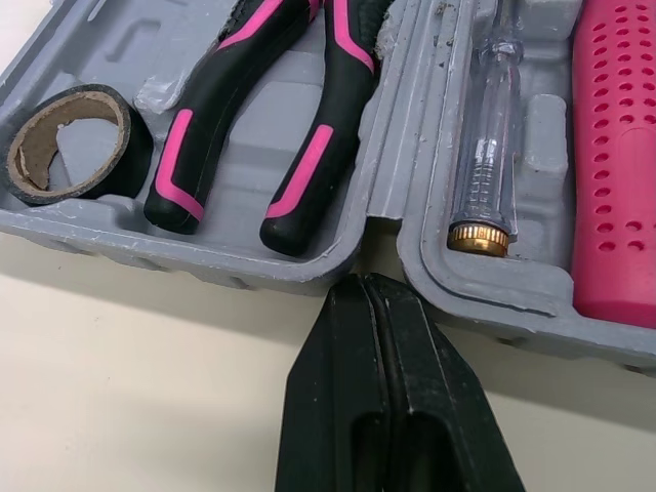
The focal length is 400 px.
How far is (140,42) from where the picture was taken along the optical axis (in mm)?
141

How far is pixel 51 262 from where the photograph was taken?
11.5 cm

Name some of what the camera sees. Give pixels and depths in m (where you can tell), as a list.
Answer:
- tape roll (130,155): 0.113 m
- pliers (328,155): 0.097 m
- clear tester (488,133)
- tool case (410,122): 0.095 m

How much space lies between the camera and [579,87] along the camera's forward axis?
0.10 m

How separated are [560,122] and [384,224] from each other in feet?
0.18

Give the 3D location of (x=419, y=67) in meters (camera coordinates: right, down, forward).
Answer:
(0.023, -0.047, 0.102)

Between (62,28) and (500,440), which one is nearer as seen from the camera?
(500,440)

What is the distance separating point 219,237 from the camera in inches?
4.16

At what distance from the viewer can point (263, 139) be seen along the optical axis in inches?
4.45

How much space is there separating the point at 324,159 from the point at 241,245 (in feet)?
0.10

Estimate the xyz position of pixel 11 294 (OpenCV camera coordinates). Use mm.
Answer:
(-92, 13, 114)

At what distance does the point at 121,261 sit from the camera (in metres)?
0.11

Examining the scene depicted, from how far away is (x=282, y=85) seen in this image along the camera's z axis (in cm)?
12.0

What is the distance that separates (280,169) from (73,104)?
7.3 cm

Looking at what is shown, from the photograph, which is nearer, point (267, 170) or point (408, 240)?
point (408, 240)

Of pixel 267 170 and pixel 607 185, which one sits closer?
pixel 607 185

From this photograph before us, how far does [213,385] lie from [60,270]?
5.9 centimetres

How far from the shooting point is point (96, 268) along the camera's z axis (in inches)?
4.39
